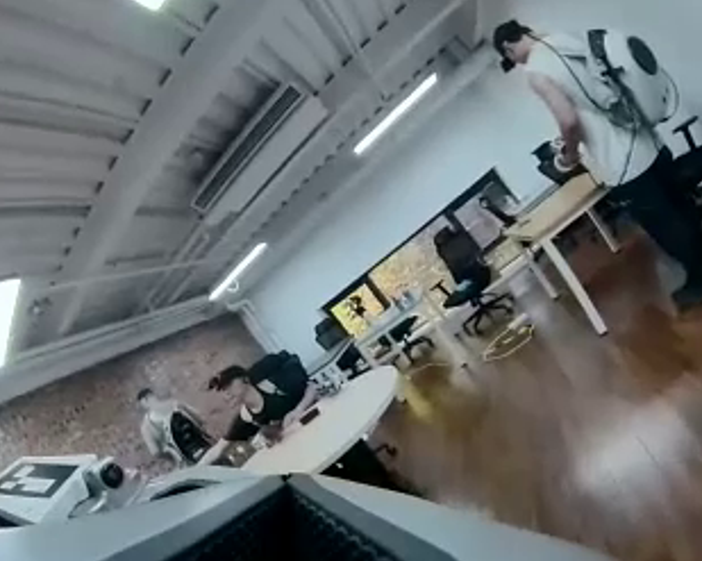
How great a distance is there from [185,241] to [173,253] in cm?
20.6

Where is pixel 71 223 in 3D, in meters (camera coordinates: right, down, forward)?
(-2.190, -0.502, 2.196)

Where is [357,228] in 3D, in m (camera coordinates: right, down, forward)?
(0.109, -0.776, 5.123)

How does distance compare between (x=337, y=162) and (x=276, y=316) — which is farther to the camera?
(x=276, y=316)

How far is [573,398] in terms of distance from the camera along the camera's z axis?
5.241 ft

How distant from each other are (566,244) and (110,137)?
15.570 ft

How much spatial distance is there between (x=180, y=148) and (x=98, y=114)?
85.5 centimetres

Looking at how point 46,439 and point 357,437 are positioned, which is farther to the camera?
point 46,439

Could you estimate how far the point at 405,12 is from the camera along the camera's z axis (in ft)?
9.701

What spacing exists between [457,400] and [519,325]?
974mm

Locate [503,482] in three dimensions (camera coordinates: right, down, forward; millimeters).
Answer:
(730, 908, 1404)

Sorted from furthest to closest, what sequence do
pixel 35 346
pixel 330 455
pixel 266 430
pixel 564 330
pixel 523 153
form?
pixel 523 153, pixel 35 346, pixel 564 330, pixel 266 430, pixel 330 455

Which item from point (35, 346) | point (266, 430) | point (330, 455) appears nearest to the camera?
point (330, 455)

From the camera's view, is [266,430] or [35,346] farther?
[35,346]

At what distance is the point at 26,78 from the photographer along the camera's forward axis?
1148mm

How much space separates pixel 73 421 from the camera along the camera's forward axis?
2688mm

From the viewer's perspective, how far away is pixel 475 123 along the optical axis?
4.521 metres

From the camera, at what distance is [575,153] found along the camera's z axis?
154.4 cm

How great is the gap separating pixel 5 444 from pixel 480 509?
3.798m

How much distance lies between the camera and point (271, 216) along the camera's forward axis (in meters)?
5.027

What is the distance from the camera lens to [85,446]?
2.617 metres

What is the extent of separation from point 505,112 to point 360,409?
4.635 meters

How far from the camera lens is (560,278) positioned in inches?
128.93
